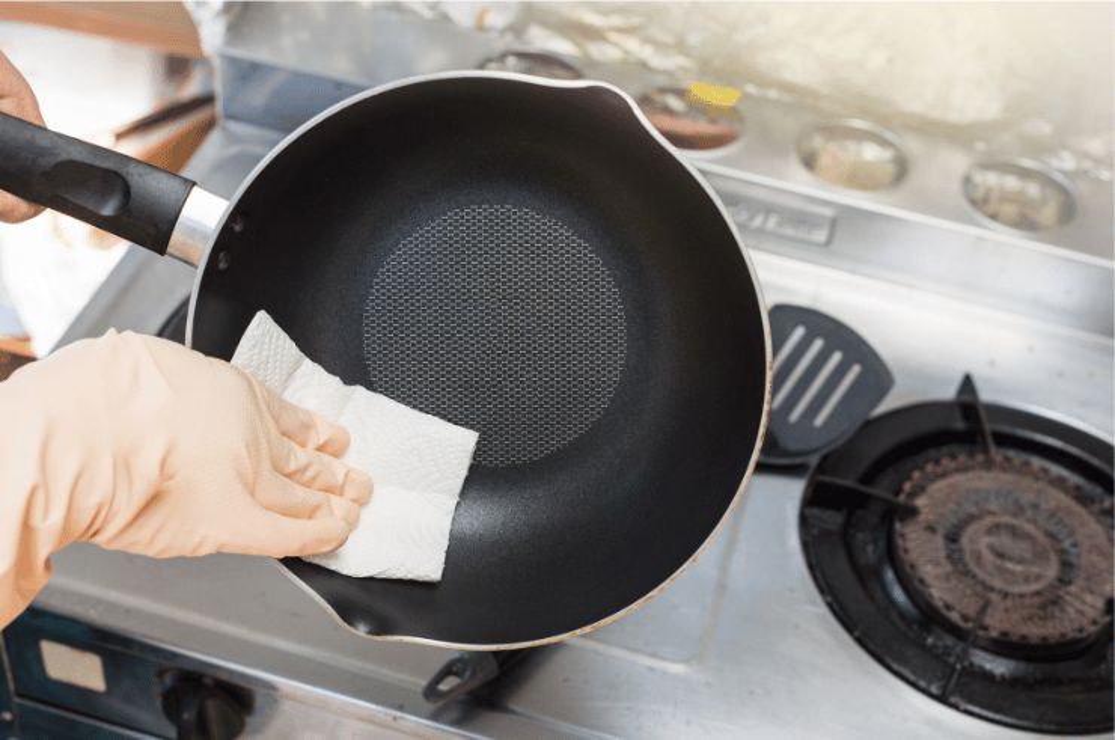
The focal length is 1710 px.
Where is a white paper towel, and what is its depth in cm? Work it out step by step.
Position in the image: (377, 449)
Endpoints: (262, 314), (443, 567)
Size in the image = sqrt((443 - 262)^2 + (567 - 314)^2) = 311 px
Actual size: about 14.9 cm
Depth = focal length * actual size / size in the image = 1710 * 14.9 / 311 = 81.9 cm
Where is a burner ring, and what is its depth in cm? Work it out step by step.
Position in the image: (1005, 549)
Endpoints: (900, 490), (1106, 611)
Size in the image = sqrt((1106 - 900)^2 + (611 - 490)^2) = 239 px
Actual size: about 13.0 cm
Depth = focal length * actual size / size in the image = 1710 * 13.0 / 239 = 93.0 cm
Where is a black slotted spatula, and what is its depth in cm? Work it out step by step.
Position in the image: (818, 385)
Endpoints: (802, 463), (830, 317)
Size in the image = sqrt((830 - 802)^2 + (463 - 317)^2) = 149 px
Actual size: about 8.4 cm
Depth = focal length * actual size / size in the image = 1710 * 8.4 / 149 = 96.4 cm
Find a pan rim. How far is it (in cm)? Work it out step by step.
Position in the image: (710, 196)
Endpoints: (407, 79), (638, 608)
Size in the image = sqrt((638 - 407)^2 + (608 - 79)^2) = 577 px
Actual size: about 26.4 cm
Depth = focal length * actual size / size in the image = 1710 * 26.4 / 577 = 78.2 cm
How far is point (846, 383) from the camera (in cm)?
96.9
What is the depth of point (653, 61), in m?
1.111
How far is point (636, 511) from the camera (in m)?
0.831
